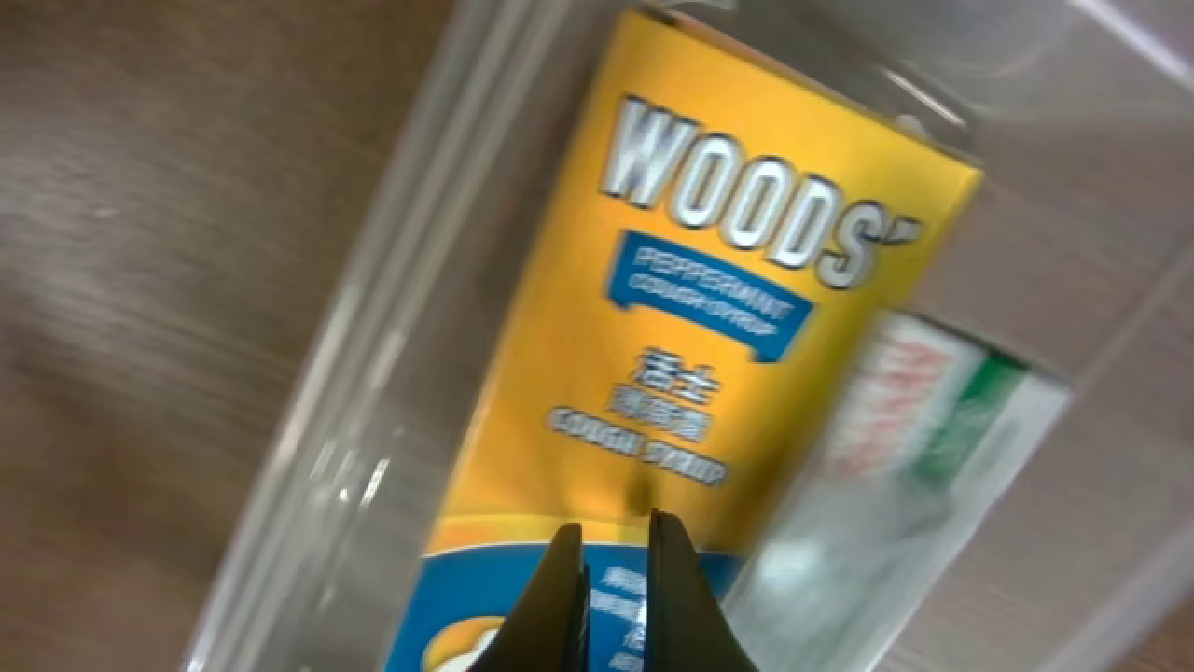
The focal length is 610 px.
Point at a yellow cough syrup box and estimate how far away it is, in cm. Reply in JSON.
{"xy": [752, 208], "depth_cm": 8.7}
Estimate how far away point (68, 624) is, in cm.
21.4
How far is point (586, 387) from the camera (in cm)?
9.6
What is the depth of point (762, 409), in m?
0.098
